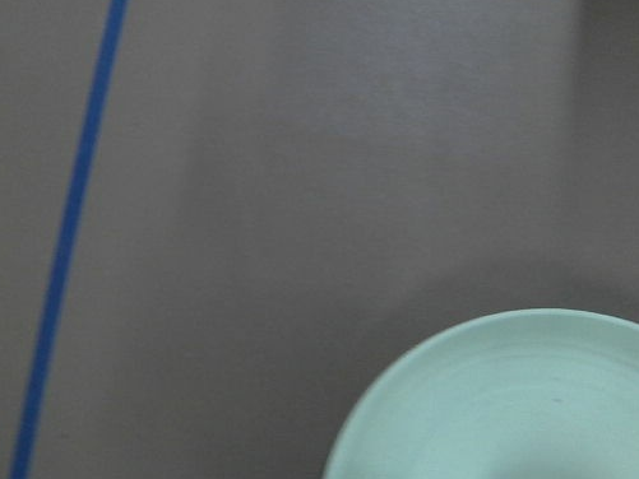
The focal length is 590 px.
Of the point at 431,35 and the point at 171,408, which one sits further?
the point at 431,35

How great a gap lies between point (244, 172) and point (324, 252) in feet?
0.210

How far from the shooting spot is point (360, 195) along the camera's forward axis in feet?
1.066

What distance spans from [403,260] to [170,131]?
151 millimetres

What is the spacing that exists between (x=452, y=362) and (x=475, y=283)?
47mm

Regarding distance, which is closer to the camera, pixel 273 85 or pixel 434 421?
pixel 434 421

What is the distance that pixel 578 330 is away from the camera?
0.289 m

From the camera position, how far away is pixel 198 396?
31.4 centimetres

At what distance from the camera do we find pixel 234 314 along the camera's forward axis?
31.9 centimetres

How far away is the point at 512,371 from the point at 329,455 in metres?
0.102

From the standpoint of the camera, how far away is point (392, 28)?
336mm

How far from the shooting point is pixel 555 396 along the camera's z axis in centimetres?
29.2

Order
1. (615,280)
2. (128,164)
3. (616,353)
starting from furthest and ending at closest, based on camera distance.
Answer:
1. (128,164)
2. (615,280)
3. (616,353)

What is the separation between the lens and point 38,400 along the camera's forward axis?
0.316 metres

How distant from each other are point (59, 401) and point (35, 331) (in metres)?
0.041

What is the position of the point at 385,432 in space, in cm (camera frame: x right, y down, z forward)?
(3.2, 9.4, 28.8)

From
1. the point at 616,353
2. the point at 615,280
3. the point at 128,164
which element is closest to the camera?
the point at 616,353

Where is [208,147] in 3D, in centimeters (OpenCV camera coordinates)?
(-6.3, -5.3, 33.2)

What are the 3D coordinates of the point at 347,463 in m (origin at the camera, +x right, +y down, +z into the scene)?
(0.013, 0.108, 0.283)

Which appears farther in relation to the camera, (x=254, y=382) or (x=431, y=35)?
(x=431, y=35)

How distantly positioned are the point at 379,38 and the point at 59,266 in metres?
0.223

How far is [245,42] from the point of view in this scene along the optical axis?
33.9 centimetres

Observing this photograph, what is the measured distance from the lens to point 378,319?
316mm
